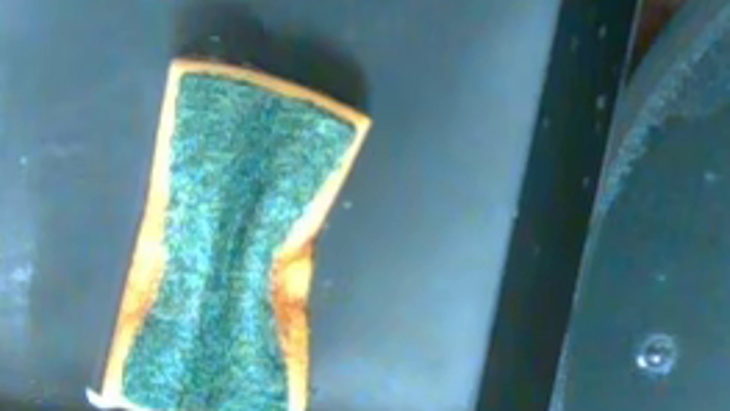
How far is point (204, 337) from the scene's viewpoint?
0.24 metres

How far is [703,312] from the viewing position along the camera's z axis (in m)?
0.29

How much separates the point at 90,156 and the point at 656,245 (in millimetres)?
174

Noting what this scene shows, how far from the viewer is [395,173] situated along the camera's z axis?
27.2 cm

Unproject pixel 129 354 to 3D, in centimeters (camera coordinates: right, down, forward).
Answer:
(-6.0, 3.8, 23.9)

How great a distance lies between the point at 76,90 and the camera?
10.10 inches

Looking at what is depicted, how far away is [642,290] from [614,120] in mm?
67

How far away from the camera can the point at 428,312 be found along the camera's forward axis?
27.7cm

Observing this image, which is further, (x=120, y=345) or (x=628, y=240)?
(x=628, y=240)

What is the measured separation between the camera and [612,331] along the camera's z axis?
0.28 metres

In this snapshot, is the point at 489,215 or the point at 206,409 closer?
the point at 206,409

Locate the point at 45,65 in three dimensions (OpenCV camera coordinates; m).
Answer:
(-0.086, -0.038, 0.255)

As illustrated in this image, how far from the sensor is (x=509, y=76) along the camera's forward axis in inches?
10.85

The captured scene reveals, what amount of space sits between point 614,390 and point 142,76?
17.4cm

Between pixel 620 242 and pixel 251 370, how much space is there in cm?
12.2

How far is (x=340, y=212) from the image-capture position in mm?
271

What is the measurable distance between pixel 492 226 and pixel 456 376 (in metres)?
0.05

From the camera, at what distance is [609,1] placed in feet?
0.85

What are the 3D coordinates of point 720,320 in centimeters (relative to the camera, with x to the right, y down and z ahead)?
(11.9, 3.8, 29.2)

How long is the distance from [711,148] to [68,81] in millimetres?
197
